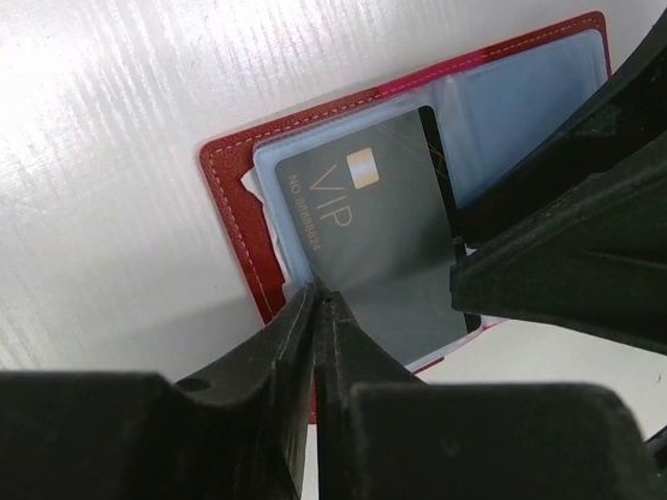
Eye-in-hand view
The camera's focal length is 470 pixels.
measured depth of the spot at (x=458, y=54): 6.1 inches
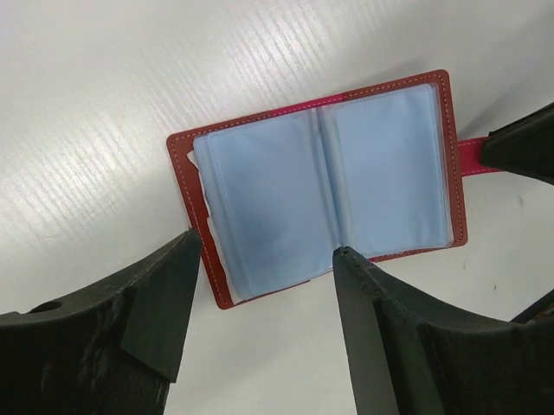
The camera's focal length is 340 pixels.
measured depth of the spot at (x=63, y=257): 7.0 inches
